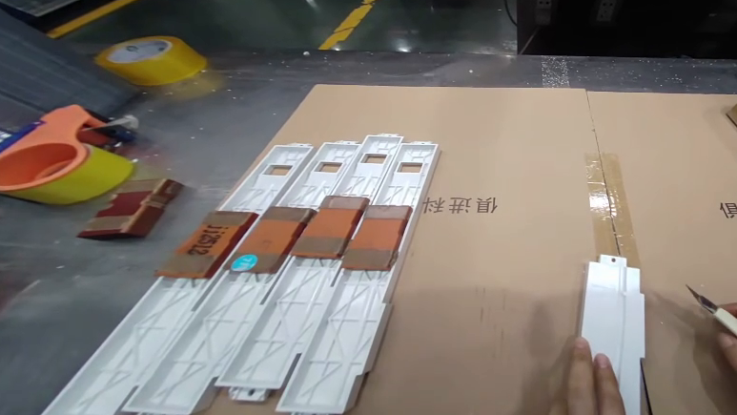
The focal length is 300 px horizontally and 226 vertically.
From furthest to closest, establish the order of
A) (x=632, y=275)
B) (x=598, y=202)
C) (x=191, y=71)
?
(x=191, y=71) > (x=598, y=202) > (x=632, y=275)

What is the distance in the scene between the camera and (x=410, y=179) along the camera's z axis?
1.308 ft

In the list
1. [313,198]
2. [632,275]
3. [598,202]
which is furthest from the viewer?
[313,198]

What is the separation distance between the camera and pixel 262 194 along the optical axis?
469mm

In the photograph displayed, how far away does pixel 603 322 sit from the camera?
9.41 inches

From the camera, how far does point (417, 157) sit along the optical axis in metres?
0.416

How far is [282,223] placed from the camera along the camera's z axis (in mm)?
405

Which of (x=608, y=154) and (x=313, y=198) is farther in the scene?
(x=313, y=198)

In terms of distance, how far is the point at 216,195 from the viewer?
509 mm

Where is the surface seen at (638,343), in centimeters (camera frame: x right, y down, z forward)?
(20.8, 16.0, 22.1)

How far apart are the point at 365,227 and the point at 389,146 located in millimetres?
151

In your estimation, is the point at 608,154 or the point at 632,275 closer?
the point at 632,275

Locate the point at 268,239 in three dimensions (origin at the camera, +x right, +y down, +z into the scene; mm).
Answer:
(-85, 36, 403)

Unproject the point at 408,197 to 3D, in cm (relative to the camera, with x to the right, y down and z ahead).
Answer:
(4.1, -1.3, 39.0)

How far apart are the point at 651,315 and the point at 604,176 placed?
0.628 ft

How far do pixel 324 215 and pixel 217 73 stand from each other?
46.8 centimetres

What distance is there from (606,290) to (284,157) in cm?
44.0

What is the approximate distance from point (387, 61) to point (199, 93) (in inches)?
11.66

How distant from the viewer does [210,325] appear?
0.408m

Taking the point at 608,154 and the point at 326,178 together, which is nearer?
the point at 608,154

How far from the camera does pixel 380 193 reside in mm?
402

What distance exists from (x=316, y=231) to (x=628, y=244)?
1.064 feet

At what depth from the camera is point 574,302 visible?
0.871ft
